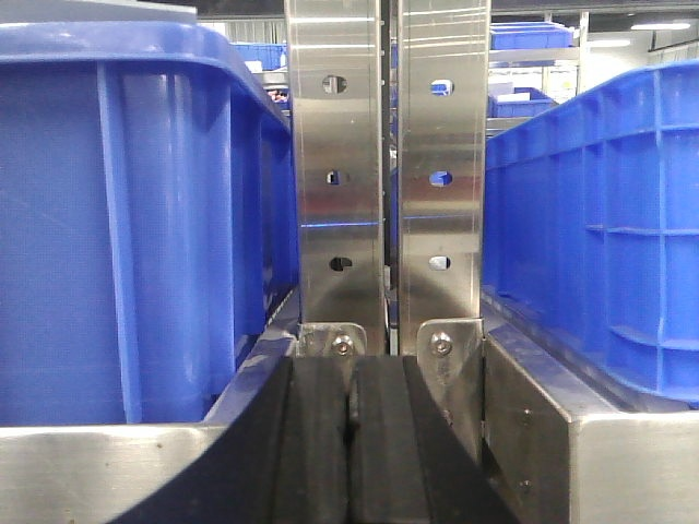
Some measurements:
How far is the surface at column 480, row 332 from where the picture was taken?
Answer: ~32.2 cm
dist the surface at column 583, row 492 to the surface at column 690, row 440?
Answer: ~4.6 cm
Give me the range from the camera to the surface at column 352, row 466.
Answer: ~8.1 cm
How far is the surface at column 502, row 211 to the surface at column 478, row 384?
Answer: ~14.6 cm
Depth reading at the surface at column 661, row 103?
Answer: ~25.2 cm
